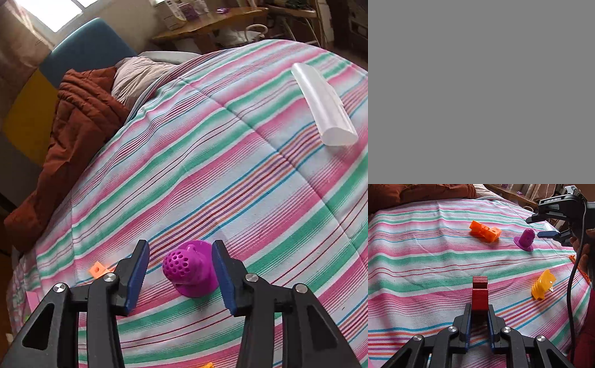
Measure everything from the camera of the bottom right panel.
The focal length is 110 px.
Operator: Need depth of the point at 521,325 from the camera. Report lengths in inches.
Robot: 5.0 in
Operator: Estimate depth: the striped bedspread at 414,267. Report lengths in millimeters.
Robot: 134 mm
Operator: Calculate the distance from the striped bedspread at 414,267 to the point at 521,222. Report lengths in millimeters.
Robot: 387 mm
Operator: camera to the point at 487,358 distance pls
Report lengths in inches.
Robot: 3.6 in
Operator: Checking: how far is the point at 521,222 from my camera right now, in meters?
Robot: 0.370 m
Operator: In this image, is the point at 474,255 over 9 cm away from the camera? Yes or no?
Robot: yes
